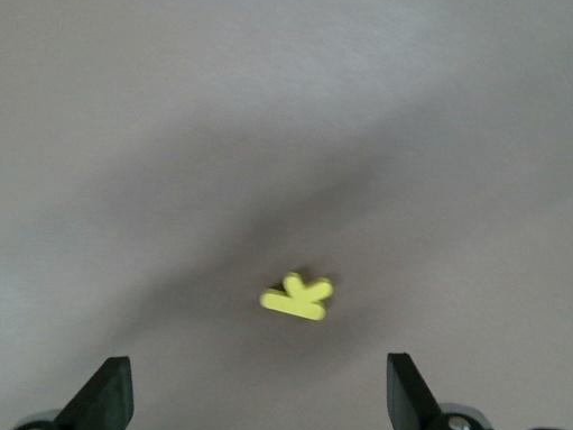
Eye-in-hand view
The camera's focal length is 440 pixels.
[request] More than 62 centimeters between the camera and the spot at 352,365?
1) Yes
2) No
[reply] 2
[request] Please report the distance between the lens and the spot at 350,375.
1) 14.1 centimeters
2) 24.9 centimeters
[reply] 2
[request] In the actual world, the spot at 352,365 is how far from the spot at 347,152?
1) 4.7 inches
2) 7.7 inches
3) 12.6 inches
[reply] 1
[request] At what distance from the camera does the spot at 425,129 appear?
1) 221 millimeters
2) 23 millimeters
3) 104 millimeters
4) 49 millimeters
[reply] 1
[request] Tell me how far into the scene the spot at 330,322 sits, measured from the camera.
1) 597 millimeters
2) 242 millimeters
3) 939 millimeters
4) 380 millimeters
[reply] 2
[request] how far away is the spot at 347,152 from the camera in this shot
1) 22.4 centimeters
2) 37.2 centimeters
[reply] 1
